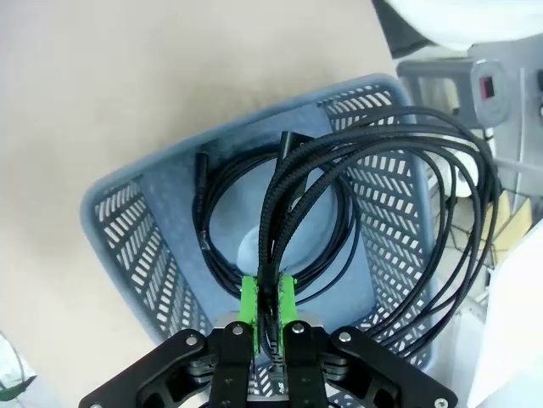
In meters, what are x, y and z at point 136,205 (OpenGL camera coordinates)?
(-0.116, 0.005, -0.247)

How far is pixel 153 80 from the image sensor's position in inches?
10.07

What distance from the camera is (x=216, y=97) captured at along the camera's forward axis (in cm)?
27.4

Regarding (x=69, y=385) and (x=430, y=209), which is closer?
(x=430, y=209)

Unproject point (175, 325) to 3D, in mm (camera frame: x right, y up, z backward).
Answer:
(-76, -91, -225)

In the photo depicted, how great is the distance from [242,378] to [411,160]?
0.185 metres

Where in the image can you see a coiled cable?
(346, 141)

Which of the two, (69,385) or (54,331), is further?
(69,385)

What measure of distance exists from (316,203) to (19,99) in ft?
1.105

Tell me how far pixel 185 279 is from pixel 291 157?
227 millimetres

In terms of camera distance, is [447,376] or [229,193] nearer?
[229,193]

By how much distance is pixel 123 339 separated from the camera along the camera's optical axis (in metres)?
0.322

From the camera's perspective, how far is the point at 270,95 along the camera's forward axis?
0.934 feet

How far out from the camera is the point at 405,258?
0.871ft

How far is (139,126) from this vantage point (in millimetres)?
265

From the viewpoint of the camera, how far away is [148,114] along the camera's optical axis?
26.4 cm

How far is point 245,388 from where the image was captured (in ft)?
0.250

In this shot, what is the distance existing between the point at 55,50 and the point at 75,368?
1.273 feet
